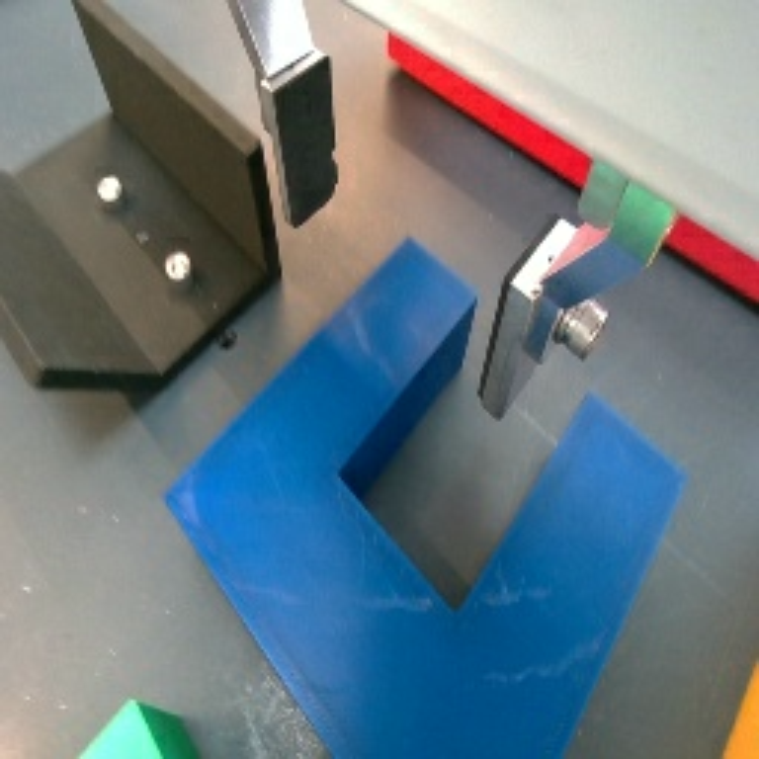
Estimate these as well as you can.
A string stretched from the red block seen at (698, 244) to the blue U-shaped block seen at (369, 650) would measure 18.1 cm.
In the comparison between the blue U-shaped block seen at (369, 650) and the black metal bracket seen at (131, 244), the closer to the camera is the blue U-shaped block.
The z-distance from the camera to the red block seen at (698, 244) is 18.8 cm.
